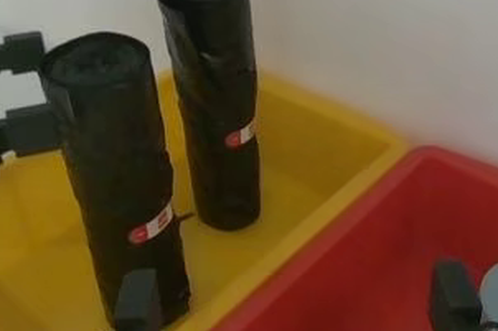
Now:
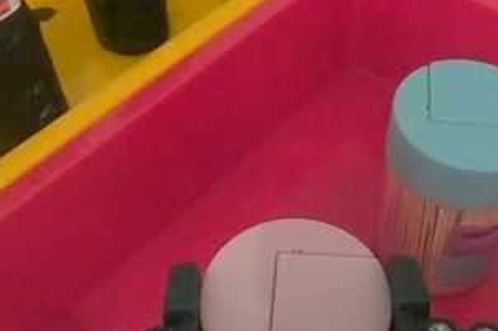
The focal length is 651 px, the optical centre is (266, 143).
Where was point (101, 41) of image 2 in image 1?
[203, 217]
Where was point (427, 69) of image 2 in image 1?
out of view
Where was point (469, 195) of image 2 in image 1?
out of view
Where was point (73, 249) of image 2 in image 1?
out of view
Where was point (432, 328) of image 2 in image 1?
on the gripper
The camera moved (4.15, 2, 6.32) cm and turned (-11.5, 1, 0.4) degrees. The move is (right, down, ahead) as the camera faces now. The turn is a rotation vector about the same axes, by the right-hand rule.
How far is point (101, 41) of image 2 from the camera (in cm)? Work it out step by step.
In image 1: (203, 217)
Lens distortion: small
With the camera's turn undone = (203, 217) rotated by (11.5, -1, -0.4) degrees = (192, 86)
Parallax in x = 192 - 101 = 91 px
Pixels from centre = 192 - 266 = -74 px
Depth = (focal length · move right - pixels from centre · move ahead) / parallax = (651 · 4.15 - (-74) · 6.32) / 91 = (2701.65 - (-467.68)) / 91 = 3169.33 / 91 = 34.8 cm
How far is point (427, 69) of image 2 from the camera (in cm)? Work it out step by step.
In image 1: out of view, so can't triangulate
Estimated depth ≈ 21.5 cm
